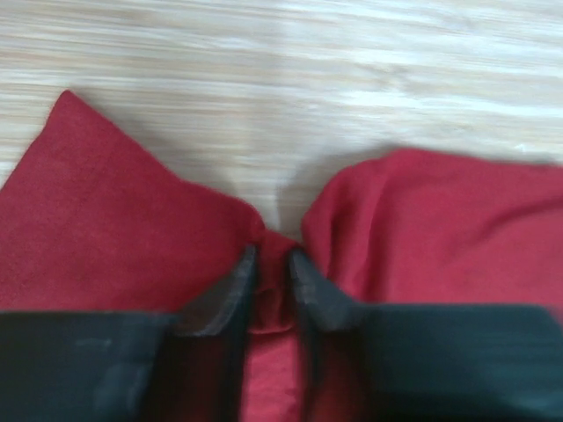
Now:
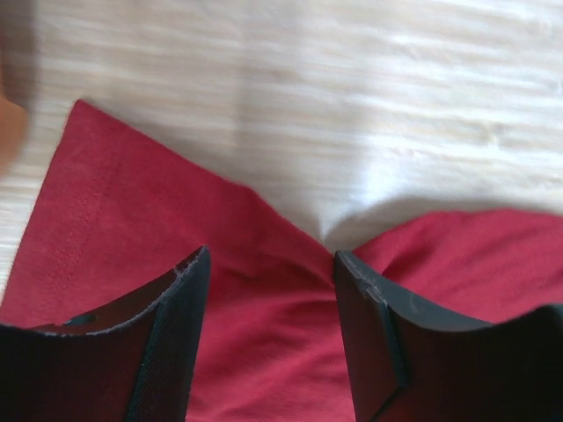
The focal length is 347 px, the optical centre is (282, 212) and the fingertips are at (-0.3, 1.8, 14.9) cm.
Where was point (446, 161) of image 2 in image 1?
[346, 111]
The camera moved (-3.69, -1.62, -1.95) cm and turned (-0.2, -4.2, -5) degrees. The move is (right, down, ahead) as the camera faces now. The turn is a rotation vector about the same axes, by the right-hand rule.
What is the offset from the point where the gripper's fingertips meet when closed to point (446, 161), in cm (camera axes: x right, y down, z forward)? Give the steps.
In image 1: (346, 111)
Lens distortion: small
With the camera's turn undone = (346, 111) rotated by (0.2, 4.2, 5) degrees = (382, 115)
Disparity in x = 382 - 446 = -64 px
Pixels from centre = 382 - 282 = 100 px
Depth = (focal length * move right - pixels from centre * move ahead) / disparity = (347 * (-3.69) - 100 * (-1.95)) / (-64) = (-1280.43 - (-195)) / (-64) = -1085.43 / (-64) = 17.0 cm
Right of the camera = (x - centre x) * depth / focal length = (446 - 282) * 17.0 / 347 = 8.0 cm
Down from the camera = (y - centre y) * depth / focal length = (161 - 212) * 17.0 / 347 = -2.5 cm
Offset = (right, down, depth) - fingertips = (8.0, -2.5, 17.0) - (-0.3, 1.8, 14.9) = (8.3, -4.3, 2.1) cm
Is that point where the fingertips would close? no
